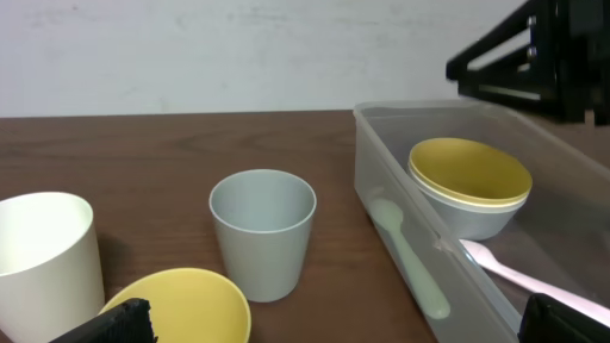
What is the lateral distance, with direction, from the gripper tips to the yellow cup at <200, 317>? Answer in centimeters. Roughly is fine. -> 8 centimeters left
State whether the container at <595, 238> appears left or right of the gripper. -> Right
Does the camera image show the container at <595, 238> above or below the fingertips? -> Above
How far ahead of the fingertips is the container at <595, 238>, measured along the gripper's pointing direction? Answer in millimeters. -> 205 millimeters
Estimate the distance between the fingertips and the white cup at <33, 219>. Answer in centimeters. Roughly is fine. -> 27 centimeters
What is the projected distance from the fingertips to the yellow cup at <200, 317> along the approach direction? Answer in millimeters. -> 101 millimeters
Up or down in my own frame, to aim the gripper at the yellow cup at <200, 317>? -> Down
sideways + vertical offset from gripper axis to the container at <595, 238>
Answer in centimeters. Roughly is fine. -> 23 centimeters right; 12 centimeters down
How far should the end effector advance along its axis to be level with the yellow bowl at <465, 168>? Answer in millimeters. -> 313 millimeters
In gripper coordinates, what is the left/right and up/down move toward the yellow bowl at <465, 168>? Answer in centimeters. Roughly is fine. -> 15 centimeters right; 10 centimeters down
